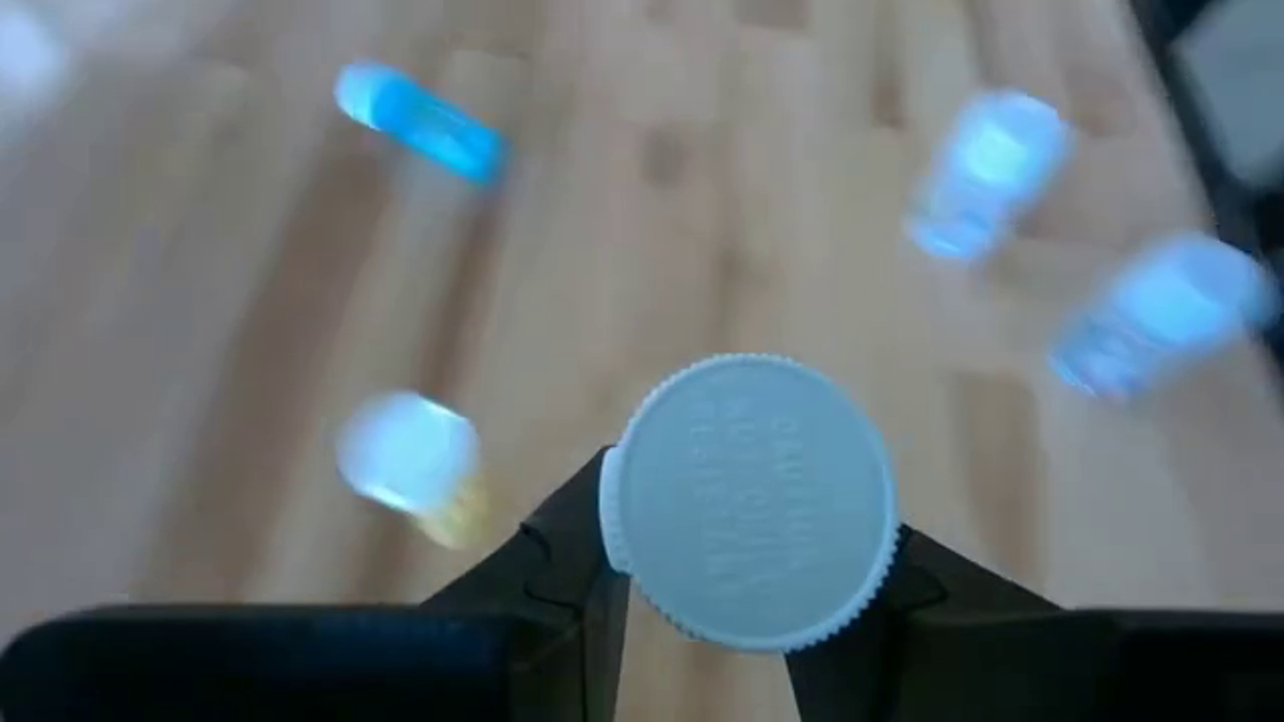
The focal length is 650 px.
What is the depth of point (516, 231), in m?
0.27
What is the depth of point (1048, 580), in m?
0.22
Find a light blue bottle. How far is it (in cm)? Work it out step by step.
Pixel: (386, 101)
Endpoints: (408, 145), (433, 97)
Span in the image = sqrt((433 - 408)^2 + (145 - 97)^2) = 54 px
True span ≈ 2.3 cm
Depth = focal length * true span / span in the image = 650 * 2.3 / 54 = 27.7 cm
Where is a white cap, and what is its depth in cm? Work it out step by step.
Pixel: (747, 510)
Endpoints: (647, 400), (862, 608)
Span in the image = sqrt((862 - 647)^2 + (608 - 400)^2) = 299 px
True span ≈ 2.8 cm
Depth = focal length * true span / span in the image = 650 * 2.8 / 299 = 6.1 cm
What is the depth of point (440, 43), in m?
0.32
